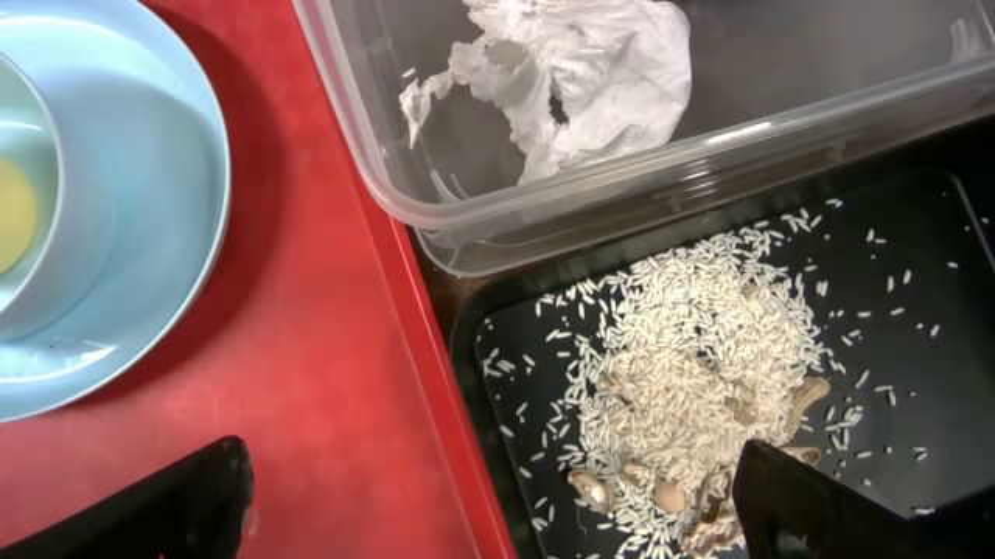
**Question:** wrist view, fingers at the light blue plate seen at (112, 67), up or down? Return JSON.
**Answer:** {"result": "up"}

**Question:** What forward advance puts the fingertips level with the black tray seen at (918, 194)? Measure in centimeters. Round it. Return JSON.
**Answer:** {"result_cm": 16}

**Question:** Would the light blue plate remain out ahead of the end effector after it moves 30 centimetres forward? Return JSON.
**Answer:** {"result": false}

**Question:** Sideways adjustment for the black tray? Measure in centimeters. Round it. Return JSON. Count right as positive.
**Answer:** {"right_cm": 20}

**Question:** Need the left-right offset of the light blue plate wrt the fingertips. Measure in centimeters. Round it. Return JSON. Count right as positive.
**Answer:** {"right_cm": -17}

